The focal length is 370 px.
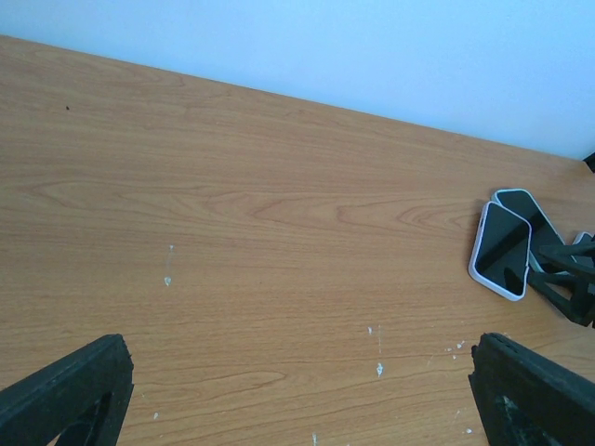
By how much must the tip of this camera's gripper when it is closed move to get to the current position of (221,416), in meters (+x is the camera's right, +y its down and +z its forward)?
(-0.059, 0.117, 0.189)

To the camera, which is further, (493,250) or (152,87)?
(493,250)

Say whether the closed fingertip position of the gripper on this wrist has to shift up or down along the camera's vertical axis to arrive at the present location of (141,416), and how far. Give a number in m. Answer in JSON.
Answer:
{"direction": "down", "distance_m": 0.107}

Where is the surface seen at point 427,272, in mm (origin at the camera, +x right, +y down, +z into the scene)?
(164, 60, 448)

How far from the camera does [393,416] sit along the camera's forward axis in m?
0.337

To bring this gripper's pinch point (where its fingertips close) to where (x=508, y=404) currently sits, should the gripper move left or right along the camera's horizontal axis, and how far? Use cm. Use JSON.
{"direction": "right", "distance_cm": 4.6}

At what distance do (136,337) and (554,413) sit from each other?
29.1 cm

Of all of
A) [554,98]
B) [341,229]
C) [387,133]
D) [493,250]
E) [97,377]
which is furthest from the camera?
[554,98]

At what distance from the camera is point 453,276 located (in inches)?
18.16

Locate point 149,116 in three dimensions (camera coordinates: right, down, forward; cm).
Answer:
(-16.6, -12.3, 41.3)

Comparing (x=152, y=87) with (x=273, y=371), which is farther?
(x=152, y=87)

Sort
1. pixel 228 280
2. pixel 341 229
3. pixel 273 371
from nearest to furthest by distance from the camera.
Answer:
pixel 273 371 < pixel 228 280 < pixel 341 229

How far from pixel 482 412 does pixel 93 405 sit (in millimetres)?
92

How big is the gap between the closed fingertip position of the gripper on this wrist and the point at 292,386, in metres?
0.247

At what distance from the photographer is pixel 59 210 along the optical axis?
320 millimetres

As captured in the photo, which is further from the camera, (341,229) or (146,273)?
(341,229)

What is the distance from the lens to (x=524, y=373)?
72 mm

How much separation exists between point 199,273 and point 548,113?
69.3cm

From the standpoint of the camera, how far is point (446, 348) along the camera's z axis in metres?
0.400

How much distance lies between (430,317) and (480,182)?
0.974 feet

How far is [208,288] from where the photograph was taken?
33.5 cm

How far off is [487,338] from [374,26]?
1.555 ft

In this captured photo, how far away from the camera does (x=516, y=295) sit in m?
0.458

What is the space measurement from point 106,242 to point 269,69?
0.315 metres

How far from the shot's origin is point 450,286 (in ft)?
1.477

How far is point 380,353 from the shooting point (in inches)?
14.41

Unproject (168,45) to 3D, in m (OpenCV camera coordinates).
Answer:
(-0.155, -0.220, 0.445)
